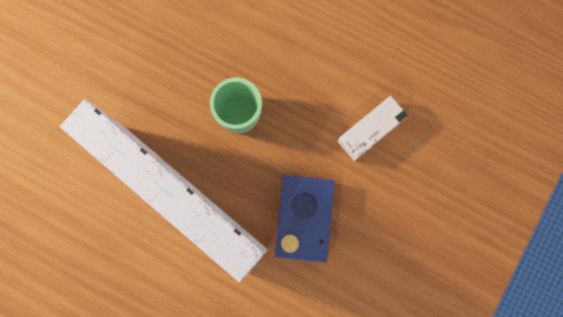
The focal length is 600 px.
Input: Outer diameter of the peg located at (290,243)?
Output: Approximately 16 millimetres
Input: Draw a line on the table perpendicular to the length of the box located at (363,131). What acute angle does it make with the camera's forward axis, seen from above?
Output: Approximately 40 degrees
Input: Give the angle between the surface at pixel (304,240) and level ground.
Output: Approximately 0 degrees
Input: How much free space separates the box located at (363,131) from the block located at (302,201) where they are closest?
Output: Approximately 31 millimetres
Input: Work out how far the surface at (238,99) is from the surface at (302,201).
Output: Approximately 126 millimetres
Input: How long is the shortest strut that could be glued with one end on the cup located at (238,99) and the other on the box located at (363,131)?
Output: Approximately 83 millimetres
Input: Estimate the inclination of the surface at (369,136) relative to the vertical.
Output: Approximately 90 degrees
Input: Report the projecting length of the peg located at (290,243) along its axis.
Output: Approximately 45 millimetres
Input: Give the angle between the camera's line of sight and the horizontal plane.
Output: Approximately 82 degrees
